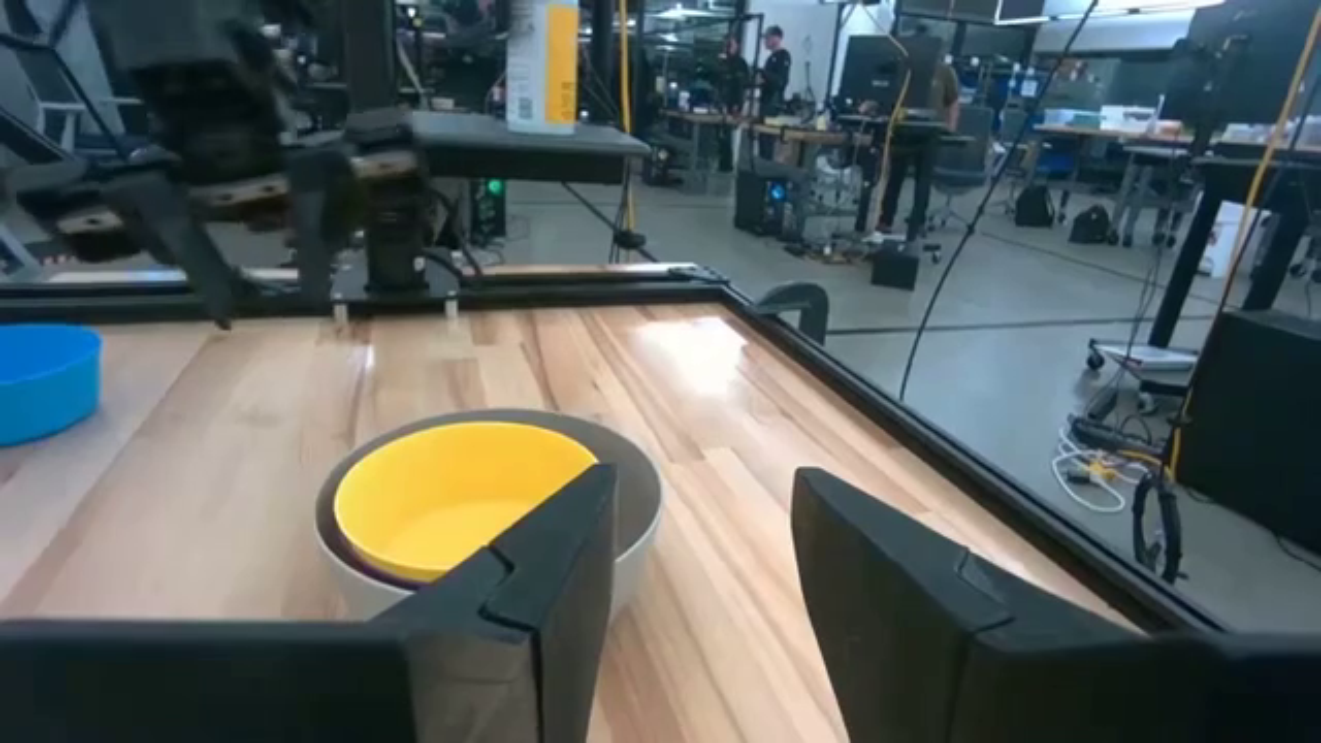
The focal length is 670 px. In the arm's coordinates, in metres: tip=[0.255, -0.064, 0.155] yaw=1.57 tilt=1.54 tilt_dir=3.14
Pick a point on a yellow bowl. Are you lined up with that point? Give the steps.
Yellow bowl: pixel (442, 488)
Going straight down, the gripper lands: below the image
Gap right in the image ≈ -0.115 m
Gap up in the image ≈ 0.214 m
Image right, in the arm's axes = (cos(yaw), sin(yaw)) = (cos(1.57), sin(1.57)) = (0.001, 1.000)
Image up, in the arm's axes = (-sin(yaw), cos(yaw)) = (-1.000, 0.001)
Move = gap right × image right + gap up × image up = -0.115 × (0.001, 1.000) + 0.214 × (-1.000, 0.001) = (-0.214, -0.115) m
New position = tip + move = (0.255, -0.064) + (-0.214, -0.115) = (0.041, -0.179) m
Length of the move = √((-0.214)² + (-0.115)²) = 0.243 m
Lined up (within 0.02 m)? 0.243 ≥ 0.02, so no
